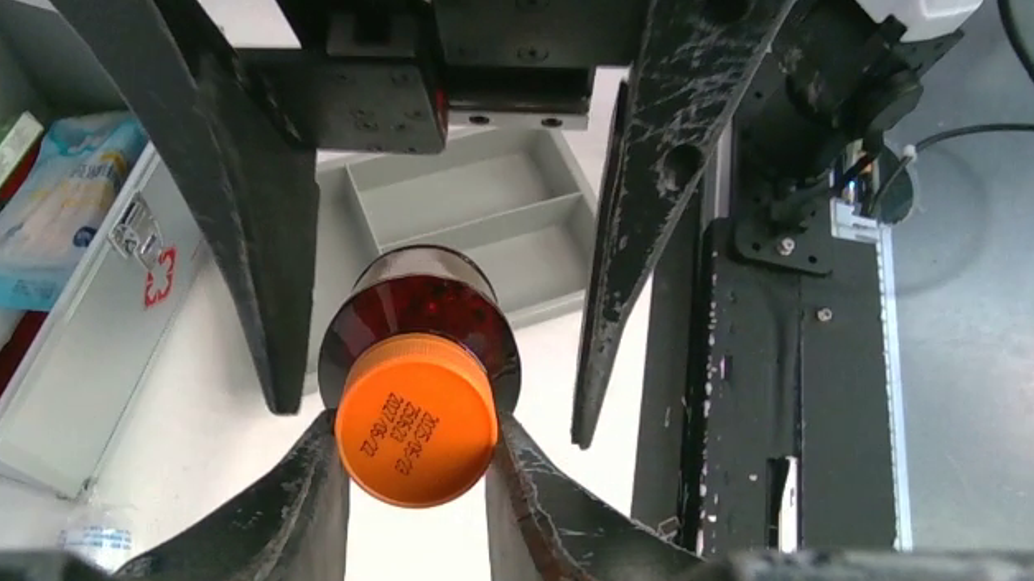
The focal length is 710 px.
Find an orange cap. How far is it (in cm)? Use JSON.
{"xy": [415, 413], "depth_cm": 12.6}
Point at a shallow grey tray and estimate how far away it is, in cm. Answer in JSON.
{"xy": [493, 199], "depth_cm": 49.6}
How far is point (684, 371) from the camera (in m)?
0.464
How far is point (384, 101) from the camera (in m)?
0.172
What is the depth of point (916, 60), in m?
0.395
